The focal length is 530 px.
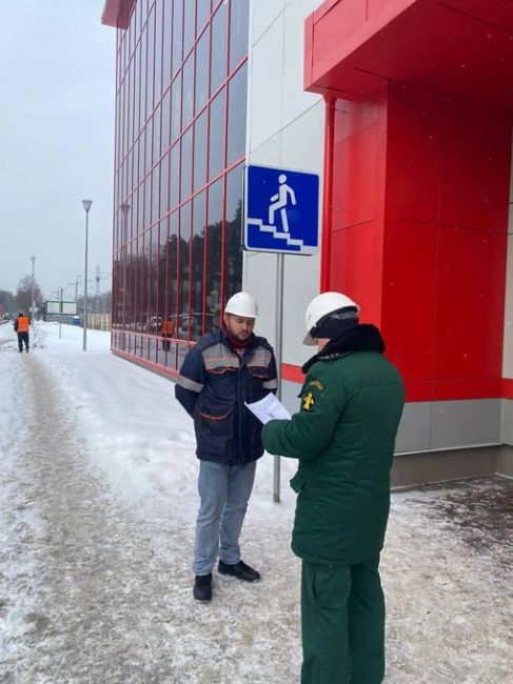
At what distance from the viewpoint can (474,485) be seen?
17.7 ft

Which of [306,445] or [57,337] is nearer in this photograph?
[306,445]

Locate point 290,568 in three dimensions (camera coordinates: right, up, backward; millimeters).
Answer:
(233, -1570, -3645)

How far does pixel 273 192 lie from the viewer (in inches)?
174

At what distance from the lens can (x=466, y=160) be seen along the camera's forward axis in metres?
5.35

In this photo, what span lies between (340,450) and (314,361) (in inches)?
15.7

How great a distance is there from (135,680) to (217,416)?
1.42 meters

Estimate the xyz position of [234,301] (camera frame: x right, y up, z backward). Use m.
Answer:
(-0.14, 0.25, -3.29)

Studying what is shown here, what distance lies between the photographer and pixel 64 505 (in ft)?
15.3

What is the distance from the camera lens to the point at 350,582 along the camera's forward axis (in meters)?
2.21

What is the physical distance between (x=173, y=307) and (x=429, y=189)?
880 centimetres

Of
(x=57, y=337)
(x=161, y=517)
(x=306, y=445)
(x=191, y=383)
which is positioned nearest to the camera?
(x=306, y=445)

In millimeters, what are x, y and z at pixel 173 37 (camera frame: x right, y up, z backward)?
(-2148, 7870, -13602)

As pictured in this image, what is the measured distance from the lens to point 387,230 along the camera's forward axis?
16.2 feet

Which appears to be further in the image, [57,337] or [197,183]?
[57,337]

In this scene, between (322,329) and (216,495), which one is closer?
(322,329)

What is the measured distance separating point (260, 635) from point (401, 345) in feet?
9.96

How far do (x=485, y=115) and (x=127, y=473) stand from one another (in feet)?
17.1

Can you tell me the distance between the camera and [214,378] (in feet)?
10.7

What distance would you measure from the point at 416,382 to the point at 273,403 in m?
2.98

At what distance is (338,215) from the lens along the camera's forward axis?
5.61 m

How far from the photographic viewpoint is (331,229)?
5680 millimetres

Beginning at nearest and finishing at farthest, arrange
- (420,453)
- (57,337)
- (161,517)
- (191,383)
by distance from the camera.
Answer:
(191,383), (161,517), (420,453), (57,337)
